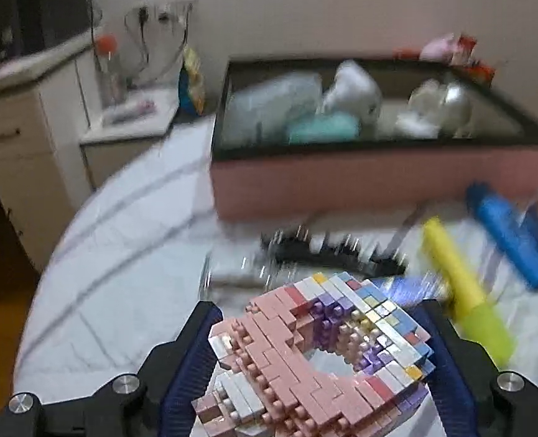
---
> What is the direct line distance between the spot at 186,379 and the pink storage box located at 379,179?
Measured point to point, the spot at 186,379 and the pink storage box located at 379,179 are 8.4 in apart.
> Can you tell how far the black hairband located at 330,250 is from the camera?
Measured from the camera, the black hairband located at 330,250 is 9.1 in away.
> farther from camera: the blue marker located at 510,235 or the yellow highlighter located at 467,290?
For the blue marker located at 510,235 versus the yellow highlighter located at 467,290, the deeper object is the blue marker.
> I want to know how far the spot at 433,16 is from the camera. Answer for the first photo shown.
The spot at 433,16 is at a depth of 47.9 in.
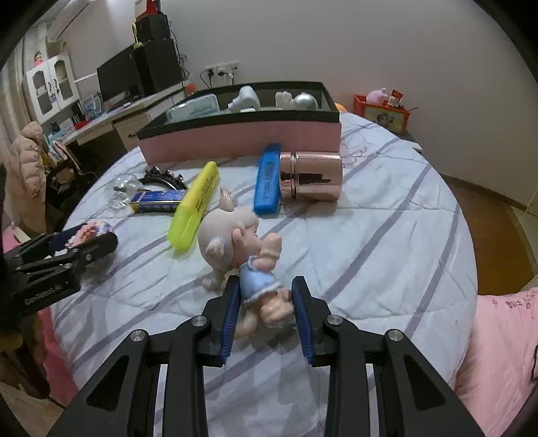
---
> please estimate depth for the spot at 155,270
In this image, the depth of the spot at 155,270 is roughly 5.8 in.
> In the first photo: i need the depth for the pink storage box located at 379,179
The estimated depth of the pink storage box located at 379,179 from the camera is 10.4 in.
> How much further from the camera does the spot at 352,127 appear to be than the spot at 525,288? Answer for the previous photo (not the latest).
The depth offset of the spot at 352,127 relative to the spot at 525,288 is 4.2 in.
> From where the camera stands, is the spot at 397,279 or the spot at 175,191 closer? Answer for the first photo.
Between the spot at 175,191 and the spot at 397,279, the nearer to the camera turns out to be the spot at 397,279.
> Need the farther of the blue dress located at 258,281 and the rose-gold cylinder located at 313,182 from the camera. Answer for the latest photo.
Of the blue dress located at 258,281 and the rose-gold cylinder located at 313,182, the one farther from the camera is the rose-gold cylinder.
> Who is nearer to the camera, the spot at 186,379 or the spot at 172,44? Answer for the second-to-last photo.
Comparing the spot at 186,379 and the spot at 172,44, the smaller distance from the camera belongs to the spot at 186,379.
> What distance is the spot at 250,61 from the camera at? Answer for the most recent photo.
The spot at 250,61 is at a depth of 39.2 in.
